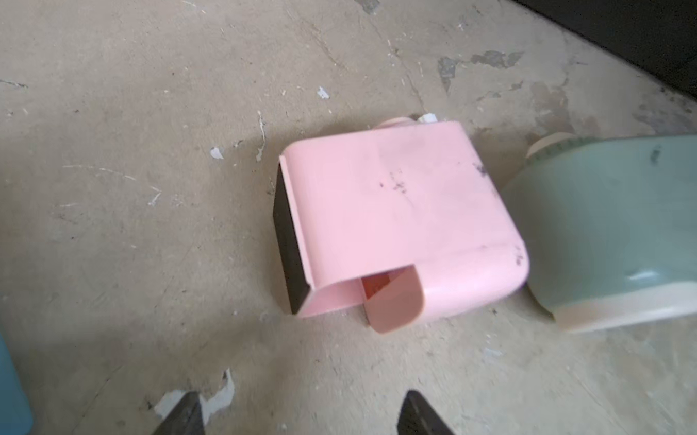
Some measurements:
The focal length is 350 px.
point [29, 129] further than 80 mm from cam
Yes
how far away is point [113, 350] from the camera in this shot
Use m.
About 0.126 m
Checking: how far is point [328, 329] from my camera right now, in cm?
About 15.1 cm
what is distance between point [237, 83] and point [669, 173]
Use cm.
About 19.7 cm
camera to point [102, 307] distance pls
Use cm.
About 13.1 cm
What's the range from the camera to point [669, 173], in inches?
About 5.8 in
